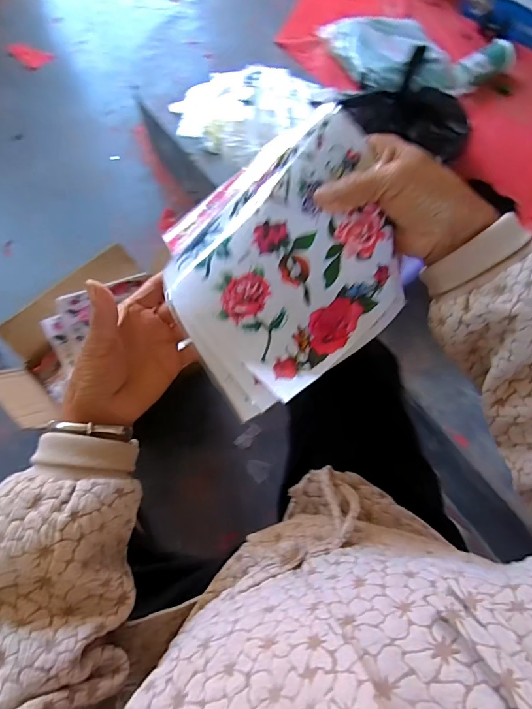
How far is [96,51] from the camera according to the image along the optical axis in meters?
1.439

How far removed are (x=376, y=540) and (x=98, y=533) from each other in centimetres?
19.7

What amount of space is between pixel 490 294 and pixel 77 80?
1658 mm

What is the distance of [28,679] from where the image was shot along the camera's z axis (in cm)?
21.7

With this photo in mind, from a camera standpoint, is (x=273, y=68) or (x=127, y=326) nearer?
(x=127, y=326)

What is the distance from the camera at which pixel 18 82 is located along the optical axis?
141.6cm

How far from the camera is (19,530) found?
0.245 meters

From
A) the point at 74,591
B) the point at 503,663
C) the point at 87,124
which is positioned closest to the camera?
the point at 503,663

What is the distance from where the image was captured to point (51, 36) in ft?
4.989

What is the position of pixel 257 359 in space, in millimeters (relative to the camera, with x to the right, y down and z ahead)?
(-6, 4, 290)

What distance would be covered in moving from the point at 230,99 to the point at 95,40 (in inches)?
34.05

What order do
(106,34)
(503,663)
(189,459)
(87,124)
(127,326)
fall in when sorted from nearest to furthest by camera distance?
1. (503,663)
2. (127,326)
3. (189,459)
4. (87,124)
5. (106,34)

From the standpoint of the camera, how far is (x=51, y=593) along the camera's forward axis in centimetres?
25.5

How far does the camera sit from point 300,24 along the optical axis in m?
1.181

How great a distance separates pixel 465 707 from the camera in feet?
0.493

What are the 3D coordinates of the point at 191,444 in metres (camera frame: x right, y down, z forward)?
(-0.156, 0.191, 0.843)

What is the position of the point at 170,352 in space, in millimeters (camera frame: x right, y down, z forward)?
(-82, -1, 344)

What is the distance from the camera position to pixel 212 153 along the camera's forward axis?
0.952 meters

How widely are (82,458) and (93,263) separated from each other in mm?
598

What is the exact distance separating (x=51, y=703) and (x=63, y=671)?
0.046 feet

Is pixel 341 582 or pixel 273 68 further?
pixel 273 68

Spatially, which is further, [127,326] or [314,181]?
[127,326]

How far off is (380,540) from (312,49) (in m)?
1.322
